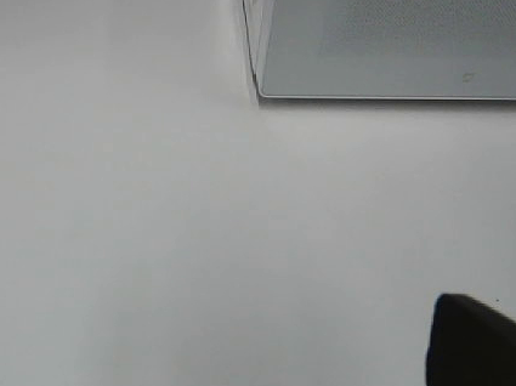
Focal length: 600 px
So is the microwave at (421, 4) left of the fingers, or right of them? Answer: right
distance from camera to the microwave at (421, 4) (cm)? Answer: 46.2
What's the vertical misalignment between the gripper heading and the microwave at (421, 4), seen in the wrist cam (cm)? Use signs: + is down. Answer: -3.7
